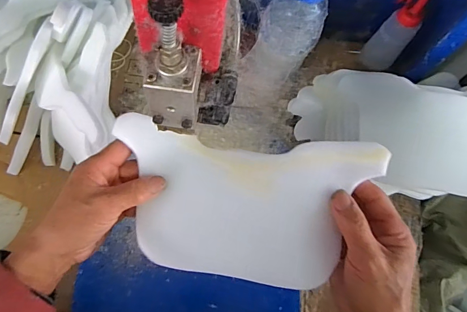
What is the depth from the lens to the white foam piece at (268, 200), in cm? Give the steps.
Opposite edges: (112, 134), (387, 169)
Physical size across the line of sight ≈ 25.5 cm
Size in pixels = sqrt((387 - 112)^2 + (169 - 134)^2) = 277 px
Focal length ≈ 360 px
Depth = focal length * physical size / size in pixels = 360 * 25.5 / 277 = 33.1 cm
